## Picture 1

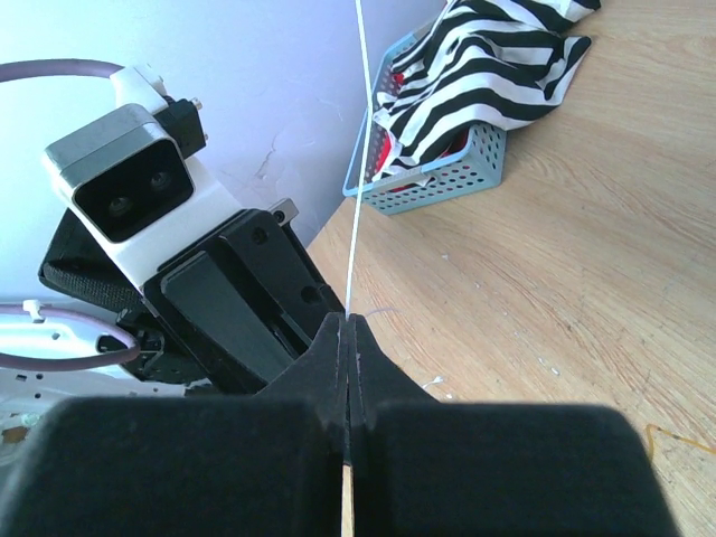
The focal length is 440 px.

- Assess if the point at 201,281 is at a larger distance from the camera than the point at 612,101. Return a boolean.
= False
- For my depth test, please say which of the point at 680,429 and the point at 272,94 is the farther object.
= point at 272,94
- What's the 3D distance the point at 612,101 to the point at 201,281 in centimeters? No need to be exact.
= 47
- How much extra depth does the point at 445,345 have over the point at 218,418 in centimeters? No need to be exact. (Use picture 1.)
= 45
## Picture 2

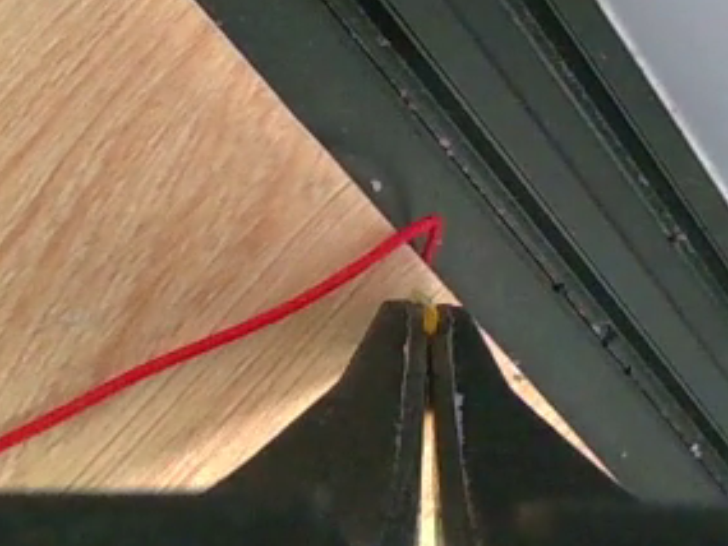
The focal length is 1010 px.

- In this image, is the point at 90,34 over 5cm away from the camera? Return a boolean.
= True
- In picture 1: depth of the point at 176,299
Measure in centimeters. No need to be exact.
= 17
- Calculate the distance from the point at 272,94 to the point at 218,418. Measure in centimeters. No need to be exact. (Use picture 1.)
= 75
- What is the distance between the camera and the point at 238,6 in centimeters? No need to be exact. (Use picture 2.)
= 14
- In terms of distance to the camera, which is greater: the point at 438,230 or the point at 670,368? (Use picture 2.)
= point at 670,368
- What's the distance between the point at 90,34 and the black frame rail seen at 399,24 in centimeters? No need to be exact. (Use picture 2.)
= 6
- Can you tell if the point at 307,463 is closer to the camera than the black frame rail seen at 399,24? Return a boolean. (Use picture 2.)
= True
